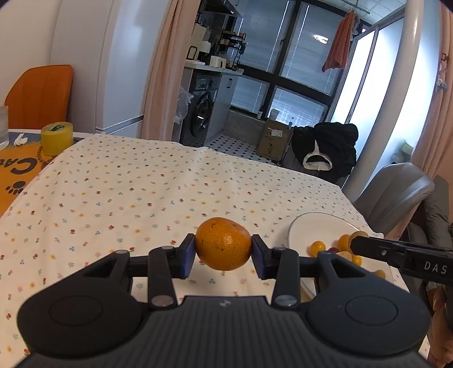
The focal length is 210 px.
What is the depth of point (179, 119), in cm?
149.3
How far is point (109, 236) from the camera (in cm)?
23.5
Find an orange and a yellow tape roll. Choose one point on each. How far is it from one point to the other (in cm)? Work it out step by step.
Orange: at (222, 242), depth ≈ 12.5 cm
Yellow tape roll: at (57, 138), depth ≈ 32.6 cm
Difference in the image plane ≈ 37.5 cm
Depth difference = 32.6 − 12.5 = 20.1 cm
Total distance = √(difference in the image plane² + depth difference²) = √(37.5² + 20.1²) = 42.5 cm
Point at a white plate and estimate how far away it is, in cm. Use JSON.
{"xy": [312, 226], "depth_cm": 32.2}
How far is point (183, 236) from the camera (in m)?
0.276
